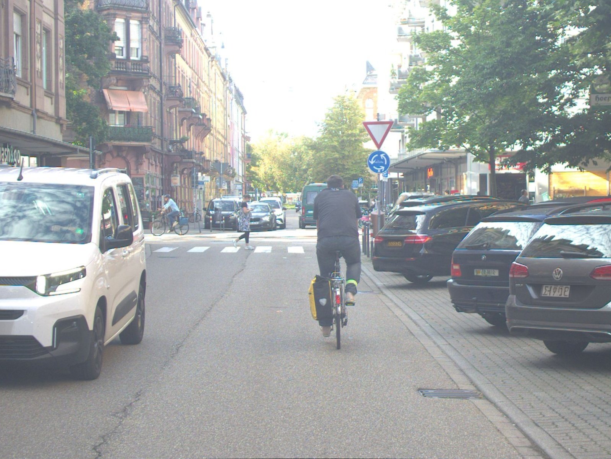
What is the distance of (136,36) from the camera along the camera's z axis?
67.8 m

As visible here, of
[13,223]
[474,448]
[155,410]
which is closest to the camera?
[474,448]

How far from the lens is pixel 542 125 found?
32.0m

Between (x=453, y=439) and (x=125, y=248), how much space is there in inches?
164

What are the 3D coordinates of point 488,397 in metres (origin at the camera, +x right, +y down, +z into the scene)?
(1.51, 1.37, 10.75)

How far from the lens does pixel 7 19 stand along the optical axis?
3639cm

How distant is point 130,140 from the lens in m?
67.3

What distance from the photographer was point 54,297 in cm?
1054

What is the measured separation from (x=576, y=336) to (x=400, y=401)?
84.1 inches

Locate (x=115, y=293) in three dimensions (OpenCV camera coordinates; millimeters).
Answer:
(-1650, 550, 11338)

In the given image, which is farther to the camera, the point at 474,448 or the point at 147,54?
the point at 147,54

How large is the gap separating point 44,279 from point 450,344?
5409mm

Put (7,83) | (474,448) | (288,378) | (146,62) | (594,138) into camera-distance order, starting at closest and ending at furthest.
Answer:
(474,448) → (288,378) → (594,138) → (7,83) → (146,62)

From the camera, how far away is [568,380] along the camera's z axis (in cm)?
1137

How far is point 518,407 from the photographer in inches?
395

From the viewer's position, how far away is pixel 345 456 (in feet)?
26.4

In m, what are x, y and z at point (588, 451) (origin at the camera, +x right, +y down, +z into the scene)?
(1.78, 1.39, 8.24)

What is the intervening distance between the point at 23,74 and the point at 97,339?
85.6 feet

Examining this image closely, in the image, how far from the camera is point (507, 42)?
34.1m

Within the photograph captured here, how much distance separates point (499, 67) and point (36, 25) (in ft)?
51.0

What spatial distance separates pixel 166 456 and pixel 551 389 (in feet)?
13.4

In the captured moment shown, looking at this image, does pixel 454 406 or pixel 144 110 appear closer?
pixel 454 406

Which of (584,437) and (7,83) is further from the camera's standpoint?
(7,83)
